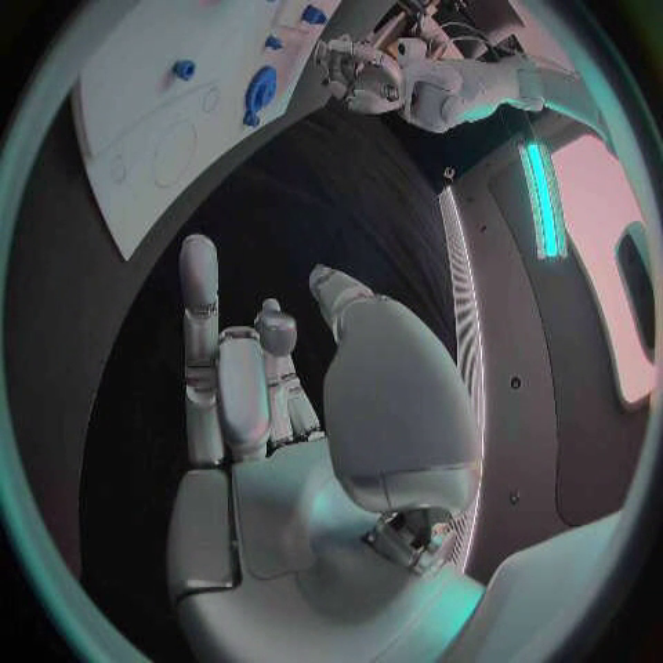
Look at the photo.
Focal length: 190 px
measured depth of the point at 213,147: 17.4 cm.
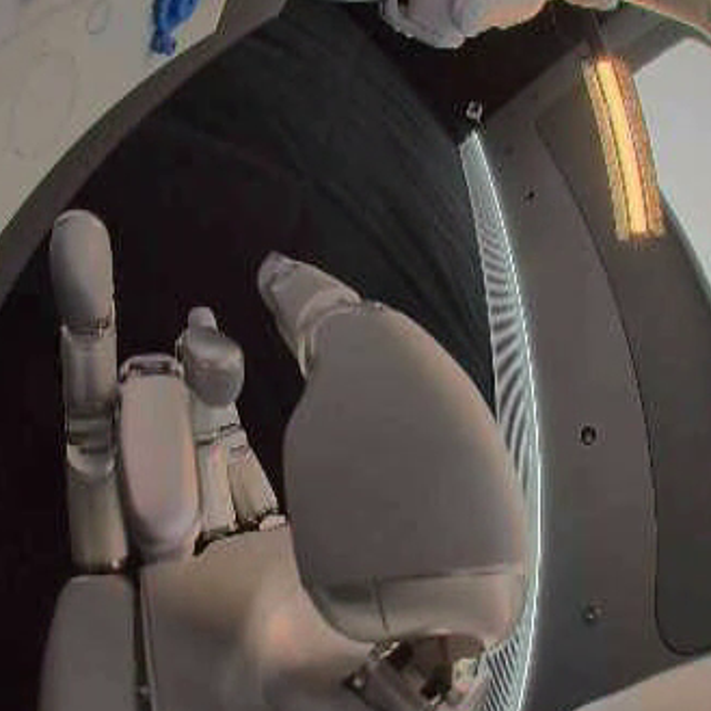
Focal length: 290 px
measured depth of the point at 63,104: 10.2 cm.
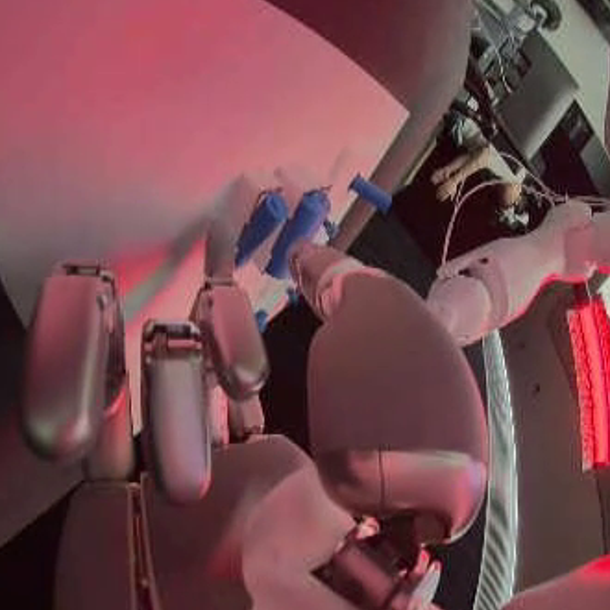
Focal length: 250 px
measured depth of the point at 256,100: 9.0 cm.
